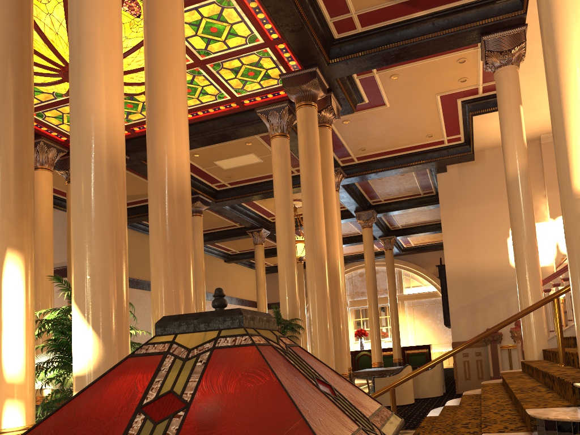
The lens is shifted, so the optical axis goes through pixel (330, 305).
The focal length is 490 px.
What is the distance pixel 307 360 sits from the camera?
1.65ft

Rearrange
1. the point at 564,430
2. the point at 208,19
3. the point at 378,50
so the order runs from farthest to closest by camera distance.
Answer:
the point at 378,50 > the point at 208,19 > the point at 564,430

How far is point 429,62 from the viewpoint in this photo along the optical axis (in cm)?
863

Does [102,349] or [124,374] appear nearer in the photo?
[124,374]

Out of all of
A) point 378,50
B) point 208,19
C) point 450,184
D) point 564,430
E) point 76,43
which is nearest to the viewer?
point 564,430

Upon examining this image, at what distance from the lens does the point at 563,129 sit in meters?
3.21

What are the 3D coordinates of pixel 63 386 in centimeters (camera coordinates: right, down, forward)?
(-203, 62, 378)

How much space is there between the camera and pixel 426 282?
24.2 m

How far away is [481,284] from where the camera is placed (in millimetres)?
12776

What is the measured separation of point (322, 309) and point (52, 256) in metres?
5.77

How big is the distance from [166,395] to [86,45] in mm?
3779

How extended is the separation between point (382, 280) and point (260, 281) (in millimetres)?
9185

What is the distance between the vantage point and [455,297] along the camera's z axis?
1294 cm

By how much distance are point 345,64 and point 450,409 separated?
568cm

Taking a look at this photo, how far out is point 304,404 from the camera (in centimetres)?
37

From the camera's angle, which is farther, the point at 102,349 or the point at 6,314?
the point at 6,314

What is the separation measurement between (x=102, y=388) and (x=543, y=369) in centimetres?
506

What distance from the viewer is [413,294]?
24.2m

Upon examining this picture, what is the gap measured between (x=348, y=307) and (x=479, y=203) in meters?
13.0

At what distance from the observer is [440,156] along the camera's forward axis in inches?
488

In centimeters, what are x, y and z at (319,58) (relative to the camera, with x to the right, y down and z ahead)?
(-20, -389, 774)

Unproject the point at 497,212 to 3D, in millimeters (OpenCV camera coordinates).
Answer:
(4340, -2421, 12803)
